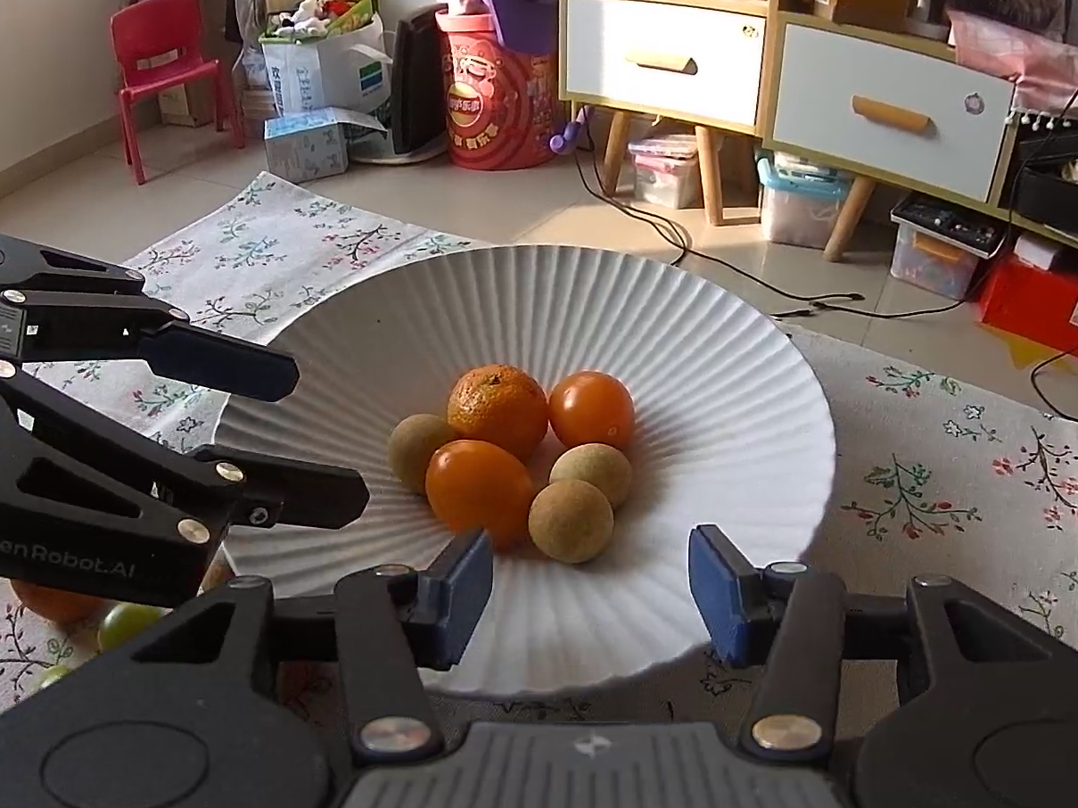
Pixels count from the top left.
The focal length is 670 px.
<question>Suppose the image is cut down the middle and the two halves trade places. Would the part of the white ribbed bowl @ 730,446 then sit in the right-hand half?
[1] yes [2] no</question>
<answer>2</answer>
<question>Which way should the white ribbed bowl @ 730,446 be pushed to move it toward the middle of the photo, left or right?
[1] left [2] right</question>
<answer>1</answer>
